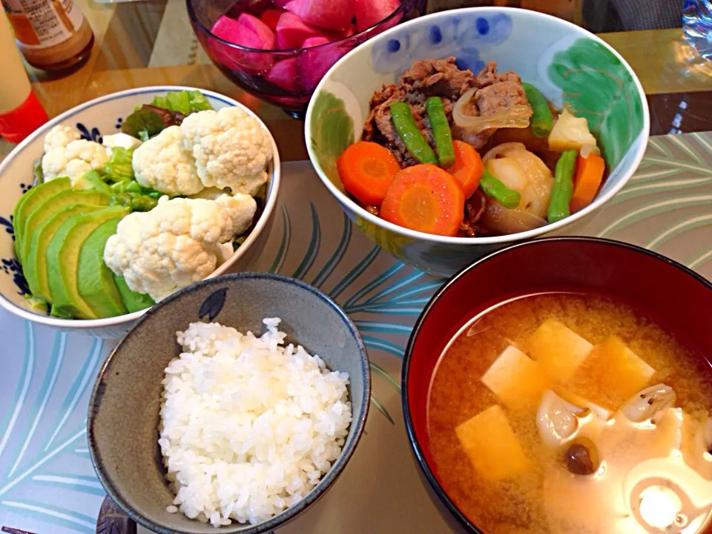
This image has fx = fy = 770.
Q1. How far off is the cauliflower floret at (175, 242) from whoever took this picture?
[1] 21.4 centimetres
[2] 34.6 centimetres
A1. [2]

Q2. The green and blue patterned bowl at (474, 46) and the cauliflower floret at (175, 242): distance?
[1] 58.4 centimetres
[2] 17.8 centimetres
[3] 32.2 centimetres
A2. [2]

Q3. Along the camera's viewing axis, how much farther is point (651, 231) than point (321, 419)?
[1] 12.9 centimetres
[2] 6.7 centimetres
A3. [2]

